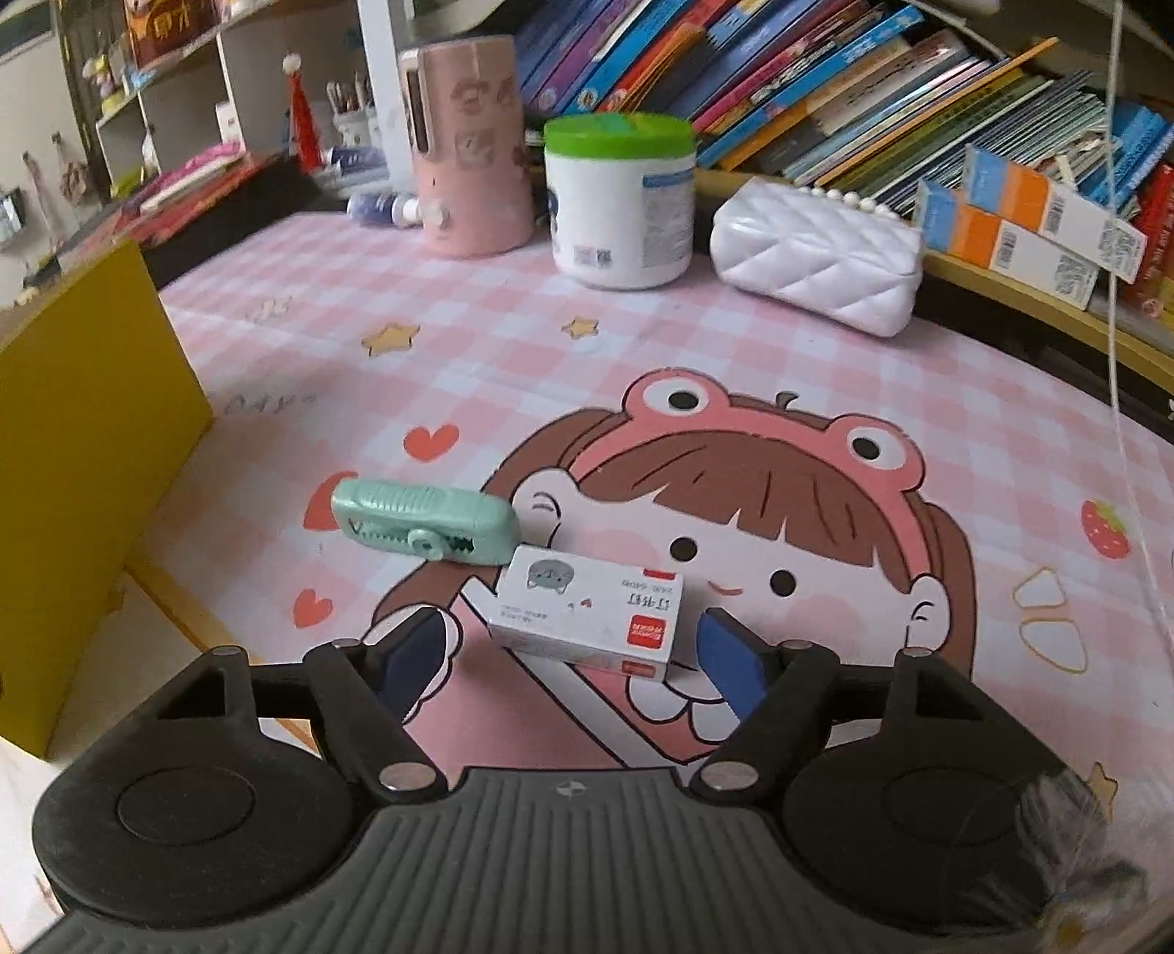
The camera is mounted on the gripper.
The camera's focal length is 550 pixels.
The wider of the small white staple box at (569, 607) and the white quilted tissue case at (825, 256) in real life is the white quilted tissue case.
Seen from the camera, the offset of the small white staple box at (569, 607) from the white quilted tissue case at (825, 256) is 138 millimeters left, 159 millimeters down and 92 millimeters back.
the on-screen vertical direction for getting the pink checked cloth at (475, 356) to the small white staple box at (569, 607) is down
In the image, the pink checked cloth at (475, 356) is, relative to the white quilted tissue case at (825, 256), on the left.
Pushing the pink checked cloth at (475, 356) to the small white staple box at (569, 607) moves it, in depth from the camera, closer
